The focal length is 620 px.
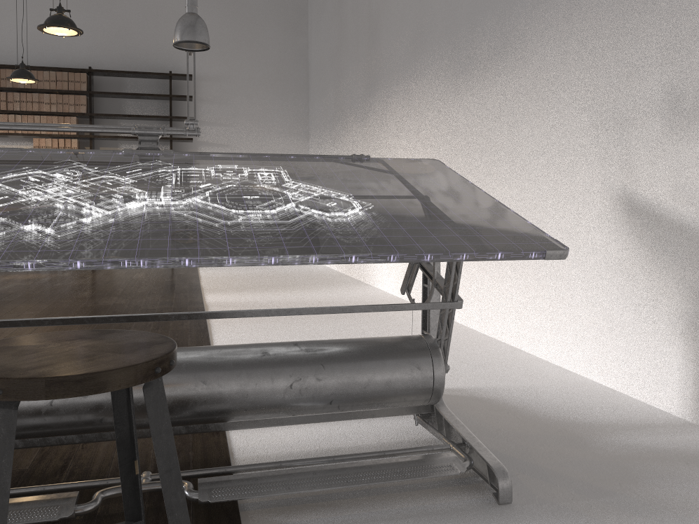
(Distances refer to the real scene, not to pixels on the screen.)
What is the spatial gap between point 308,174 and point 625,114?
4.29ft

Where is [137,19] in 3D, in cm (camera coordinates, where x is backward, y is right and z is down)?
(-792, -276, -315)

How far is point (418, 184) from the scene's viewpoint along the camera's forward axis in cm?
199

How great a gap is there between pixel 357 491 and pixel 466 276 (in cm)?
235

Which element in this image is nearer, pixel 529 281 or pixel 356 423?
pixel 356 423

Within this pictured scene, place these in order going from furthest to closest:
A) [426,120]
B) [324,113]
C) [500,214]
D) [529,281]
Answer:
1. [324,113]
2. [426,120]
3. [529,281]
4. [500,214]

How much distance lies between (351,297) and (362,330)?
52.8 inches

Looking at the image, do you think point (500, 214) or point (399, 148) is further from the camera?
point (399, 148)

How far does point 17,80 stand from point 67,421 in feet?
19.8

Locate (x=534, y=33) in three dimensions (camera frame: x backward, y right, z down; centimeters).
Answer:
(-299, 91, -112)

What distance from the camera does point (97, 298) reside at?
16.3ft

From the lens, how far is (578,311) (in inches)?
108

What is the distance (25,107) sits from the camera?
7.47m

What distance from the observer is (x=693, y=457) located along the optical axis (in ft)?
6.09

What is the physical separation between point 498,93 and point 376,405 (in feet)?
7.35

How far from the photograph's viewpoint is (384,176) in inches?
80.9

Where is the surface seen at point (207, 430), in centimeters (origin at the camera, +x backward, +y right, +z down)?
(-182, -41, 49)

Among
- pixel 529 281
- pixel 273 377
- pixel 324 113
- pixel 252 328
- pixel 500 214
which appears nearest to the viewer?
pixel 273 377

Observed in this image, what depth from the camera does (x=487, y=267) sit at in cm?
355

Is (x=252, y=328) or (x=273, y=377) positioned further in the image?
(x=252, y=328)

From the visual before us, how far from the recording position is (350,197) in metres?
1.80

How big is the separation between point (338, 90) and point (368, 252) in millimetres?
5760

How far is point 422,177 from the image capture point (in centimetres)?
208
